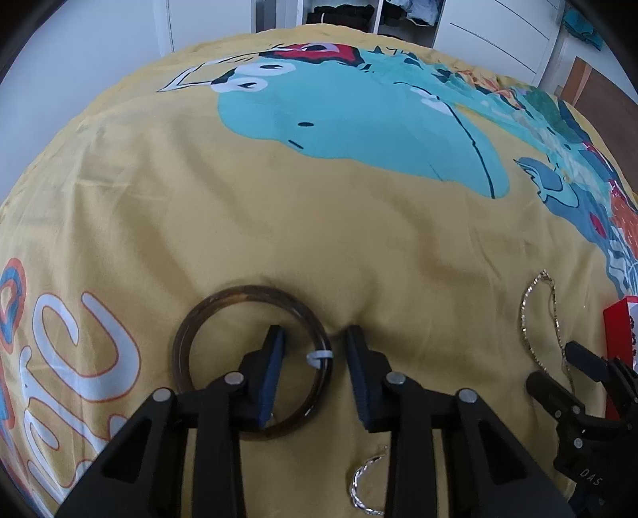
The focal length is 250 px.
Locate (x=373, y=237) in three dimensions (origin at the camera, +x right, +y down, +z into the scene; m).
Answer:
(0.031, -0.017, 0.128)

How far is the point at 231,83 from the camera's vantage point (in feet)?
0.752

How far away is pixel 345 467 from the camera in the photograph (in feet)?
0.260

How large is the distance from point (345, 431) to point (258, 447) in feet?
0.123

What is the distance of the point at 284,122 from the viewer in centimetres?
17.9

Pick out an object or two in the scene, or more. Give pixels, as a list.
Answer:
- dark brown bangle (224, 303)
- twisted silver hoop (365, 483)
- necklace (538, 314)

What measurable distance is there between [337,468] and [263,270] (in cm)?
9.9

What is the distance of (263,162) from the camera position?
151mm

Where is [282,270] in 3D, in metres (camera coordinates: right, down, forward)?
(-0.016, 0.001, 0.117)

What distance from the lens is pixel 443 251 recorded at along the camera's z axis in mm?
128

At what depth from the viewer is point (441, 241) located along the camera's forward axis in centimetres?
13.1

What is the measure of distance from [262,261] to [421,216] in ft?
0.319

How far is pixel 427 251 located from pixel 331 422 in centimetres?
10.1

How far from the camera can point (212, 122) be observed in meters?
0.176

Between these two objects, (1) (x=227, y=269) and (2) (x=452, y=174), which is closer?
(1) (x=227, y=269)

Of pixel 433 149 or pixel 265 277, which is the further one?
pixel 433 149

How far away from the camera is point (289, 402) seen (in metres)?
0.091

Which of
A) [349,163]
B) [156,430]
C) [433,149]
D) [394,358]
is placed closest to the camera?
[156,430]
